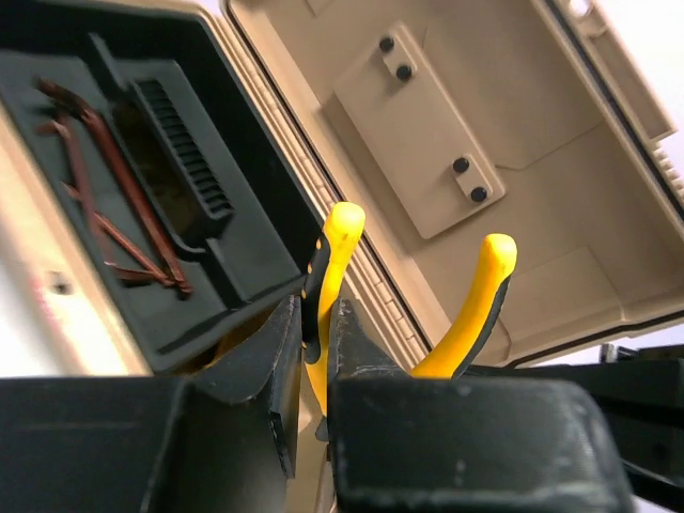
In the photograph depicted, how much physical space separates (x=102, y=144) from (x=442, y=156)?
273mm

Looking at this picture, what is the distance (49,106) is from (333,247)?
29.7cm

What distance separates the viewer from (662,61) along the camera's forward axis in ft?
1.61

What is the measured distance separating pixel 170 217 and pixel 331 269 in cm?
22.7

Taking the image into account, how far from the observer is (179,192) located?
1.023 feet

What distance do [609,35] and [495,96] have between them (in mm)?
79

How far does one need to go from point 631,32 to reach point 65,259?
63.4cm

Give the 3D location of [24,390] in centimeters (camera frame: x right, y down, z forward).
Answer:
(-2.5, 1.1, 3.4)

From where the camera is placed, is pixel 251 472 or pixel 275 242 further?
pixel 275 242

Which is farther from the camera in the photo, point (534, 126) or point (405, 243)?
point (405, 243)

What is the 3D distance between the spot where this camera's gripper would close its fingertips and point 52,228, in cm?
17.6

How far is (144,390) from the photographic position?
0.04 m

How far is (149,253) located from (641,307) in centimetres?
36.8

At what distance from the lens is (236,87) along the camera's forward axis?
39.0 cm

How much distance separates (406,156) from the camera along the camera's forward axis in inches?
14.69

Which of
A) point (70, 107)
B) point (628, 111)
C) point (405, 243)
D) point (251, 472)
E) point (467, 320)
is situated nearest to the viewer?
point (251, 472)

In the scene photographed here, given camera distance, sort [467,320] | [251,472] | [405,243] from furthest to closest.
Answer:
[405,243], [467,320], [251,472]

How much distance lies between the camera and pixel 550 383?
0.03m

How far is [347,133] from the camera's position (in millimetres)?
414

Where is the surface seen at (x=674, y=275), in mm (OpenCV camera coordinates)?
(243, 10, 296)

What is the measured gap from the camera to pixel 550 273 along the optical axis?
345mm

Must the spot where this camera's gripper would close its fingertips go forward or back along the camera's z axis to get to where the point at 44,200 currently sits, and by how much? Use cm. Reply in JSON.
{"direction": "forward", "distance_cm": 8.5}

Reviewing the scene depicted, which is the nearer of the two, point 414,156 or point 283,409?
point 283,409

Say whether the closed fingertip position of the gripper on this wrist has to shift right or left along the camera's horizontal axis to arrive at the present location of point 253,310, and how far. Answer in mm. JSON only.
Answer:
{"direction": "left", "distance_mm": 51}

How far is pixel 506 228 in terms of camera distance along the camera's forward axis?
1.173 feet

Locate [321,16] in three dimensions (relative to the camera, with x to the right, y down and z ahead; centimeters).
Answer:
(-1.2, -23.1, 39.4)

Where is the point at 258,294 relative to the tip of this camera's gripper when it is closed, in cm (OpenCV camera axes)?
(-6.0, 1.2, 21.0)
